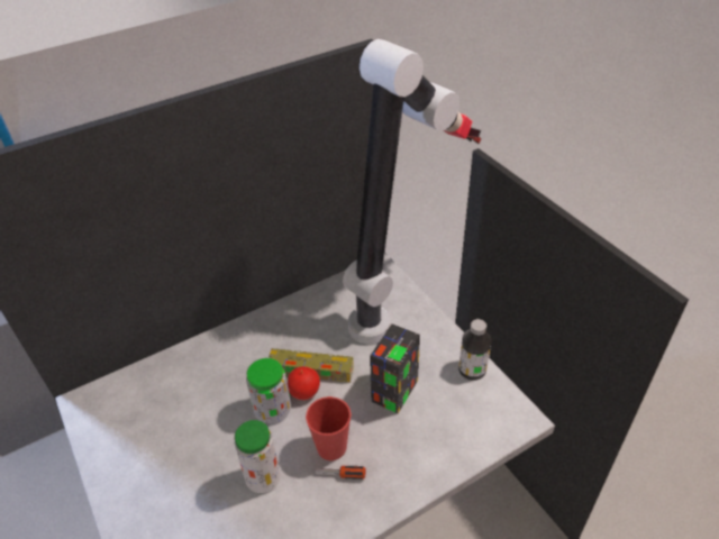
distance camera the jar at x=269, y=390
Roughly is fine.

1.2 metres

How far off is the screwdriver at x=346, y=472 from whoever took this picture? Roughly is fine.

1.2 metres

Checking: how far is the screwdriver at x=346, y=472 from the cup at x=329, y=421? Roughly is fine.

0.1 metres

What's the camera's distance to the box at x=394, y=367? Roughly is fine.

1.2 metres

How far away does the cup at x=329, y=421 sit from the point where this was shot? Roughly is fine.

1.3 metres

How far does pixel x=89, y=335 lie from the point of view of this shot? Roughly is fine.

1.4 metres

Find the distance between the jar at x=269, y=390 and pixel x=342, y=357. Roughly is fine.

0.2 metres

